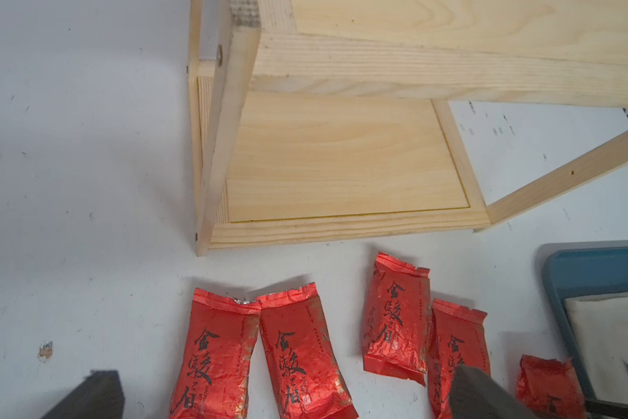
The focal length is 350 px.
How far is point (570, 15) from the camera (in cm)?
19.5
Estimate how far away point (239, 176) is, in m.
0.325
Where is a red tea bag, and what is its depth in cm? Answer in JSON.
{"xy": [397, 301], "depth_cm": 30.4}
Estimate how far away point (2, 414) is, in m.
0.232
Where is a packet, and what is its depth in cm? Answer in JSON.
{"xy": [550, 393], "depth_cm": 30.7}
